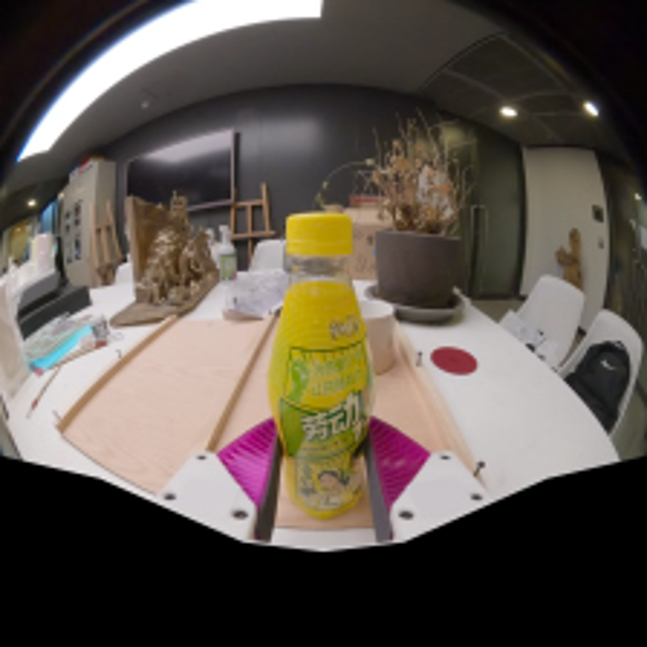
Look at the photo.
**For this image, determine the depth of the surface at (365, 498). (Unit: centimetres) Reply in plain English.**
From where the picture was taken, the surface at (365, 498) is about 18.9 centimetres away.

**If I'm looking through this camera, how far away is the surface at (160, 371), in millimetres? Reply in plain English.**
The camera is separated from the surface at (160, 371) by 373 millimetres.

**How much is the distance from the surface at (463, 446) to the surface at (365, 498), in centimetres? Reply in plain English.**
The distance separating the surface at (463, 446) and the surface at (365, 498) is roughly 11.6 centimetres.

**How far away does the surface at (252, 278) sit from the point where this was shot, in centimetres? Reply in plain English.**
The camera sees the surface at (252, 278) at a depth of 94.8 centimetres.

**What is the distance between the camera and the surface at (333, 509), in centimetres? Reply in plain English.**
The surface at (333, 509) sits 15.2 centimetres from the camera.

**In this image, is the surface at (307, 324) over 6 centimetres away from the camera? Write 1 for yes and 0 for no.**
1

